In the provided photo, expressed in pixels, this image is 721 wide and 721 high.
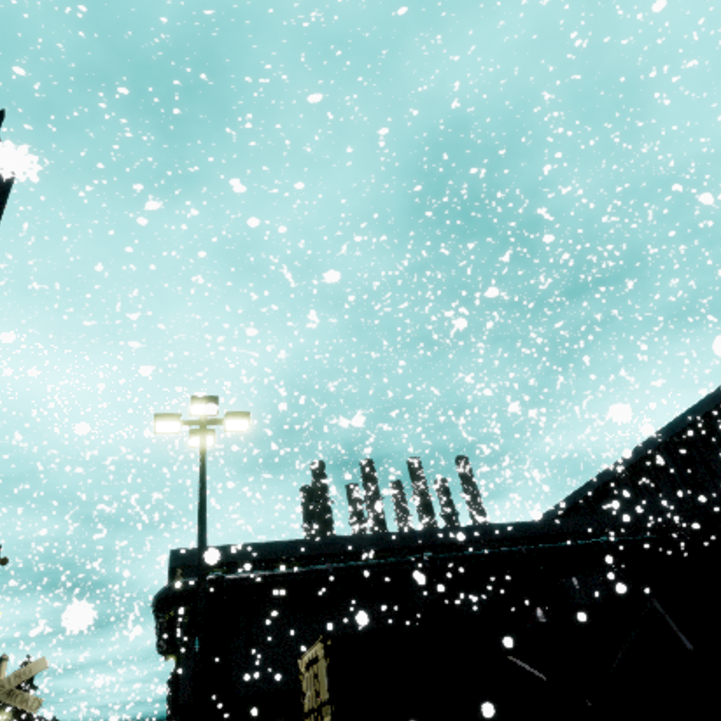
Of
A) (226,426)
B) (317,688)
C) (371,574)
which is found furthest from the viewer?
(371,574)

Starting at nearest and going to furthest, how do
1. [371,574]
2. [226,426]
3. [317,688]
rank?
[317,688] → [226,426] → [371,574]

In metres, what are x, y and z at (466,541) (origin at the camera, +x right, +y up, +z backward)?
(5.24, -8.97, -30.05)

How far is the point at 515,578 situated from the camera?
3037cm

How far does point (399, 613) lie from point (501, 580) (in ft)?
18.6

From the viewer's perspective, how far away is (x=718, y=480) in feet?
116

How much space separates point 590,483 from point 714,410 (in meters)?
12.1

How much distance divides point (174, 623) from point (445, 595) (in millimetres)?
13270

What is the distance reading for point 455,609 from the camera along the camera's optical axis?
1130 inches

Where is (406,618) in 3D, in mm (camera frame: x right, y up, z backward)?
(2000, -11626, -27436)

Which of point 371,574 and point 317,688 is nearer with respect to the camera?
point 317,688

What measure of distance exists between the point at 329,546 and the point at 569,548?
40.8 ft

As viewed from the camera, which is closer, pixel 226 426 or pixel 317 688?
pixel 317 688

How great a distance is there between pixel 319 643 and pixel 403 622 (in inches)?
741

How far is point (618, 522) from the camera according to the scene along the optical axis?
33.0 meters

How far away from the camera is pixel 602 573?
22.8 m

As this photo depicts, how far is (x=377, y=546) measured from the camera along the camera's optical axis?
28577mm

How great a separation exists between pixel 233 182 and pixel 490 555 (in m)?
27.8

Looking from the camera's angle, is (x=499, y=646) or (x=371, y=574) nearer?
(x=499, y=646)

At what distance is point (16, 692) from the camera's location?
40.3ft

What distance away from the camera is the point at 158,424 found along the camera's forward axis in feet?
47.3

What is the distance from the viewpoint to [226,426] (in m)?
15.1

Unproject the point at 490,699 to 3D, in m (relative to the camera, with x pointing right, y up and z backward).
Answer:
(2.12, -5.55, -10.19)
